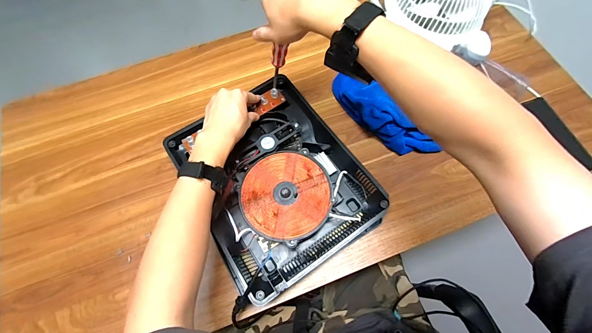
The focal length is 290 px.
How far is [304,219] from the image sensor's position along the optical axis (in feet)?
1.551

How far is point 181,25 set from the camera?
2054 millimetres

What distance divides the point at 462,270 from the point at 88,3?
8.269ft

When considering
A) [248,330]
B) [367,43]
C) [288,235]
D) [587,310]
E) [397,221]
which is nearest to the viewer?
[587,310]

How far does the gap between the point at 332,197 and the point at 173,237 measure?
259mm

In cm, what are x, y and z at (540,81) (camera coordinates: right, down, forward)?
(55.7, -19.4, 65.4)

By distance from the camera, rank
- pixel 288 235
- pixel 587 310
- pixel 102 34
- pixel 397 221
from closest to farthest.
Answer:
pixel 587 310, pixel 288 235, pixel 397 221, pixel 102 34

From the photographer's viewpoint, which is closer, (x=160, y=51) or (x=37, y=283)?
(x=37, y=283)

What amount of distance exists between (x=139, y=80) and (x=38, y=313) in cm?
47.8

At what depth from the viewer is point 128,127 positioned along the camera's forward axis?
611mm

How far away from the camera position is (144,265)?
1.029 feet

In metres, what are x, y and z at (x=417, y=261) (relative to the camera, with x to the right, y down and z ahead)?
(0.502, 0.394, 1.188)

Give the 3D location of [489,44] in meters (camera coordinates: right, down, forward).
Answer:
(0.421, -0.267, 0.627)

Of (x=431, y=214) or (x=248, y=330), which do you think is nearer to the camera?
(x=431, y=214)

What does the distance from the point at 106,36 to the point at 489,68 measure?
7.159ft

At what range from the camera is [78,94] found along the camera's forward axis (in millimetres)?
636

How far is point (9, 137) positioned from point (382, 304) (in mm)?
863

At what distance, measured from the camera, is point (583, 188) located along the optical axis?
0.751 ft

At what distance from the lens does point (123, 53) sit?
1949 mm

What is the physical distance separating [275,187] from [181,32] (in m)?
2.012

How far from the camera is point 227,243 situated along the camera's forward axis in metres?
0.463

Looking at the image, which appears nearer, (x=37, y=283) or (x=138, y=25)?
(x=37, y=283)

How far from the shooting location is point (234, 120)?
17.56 inches
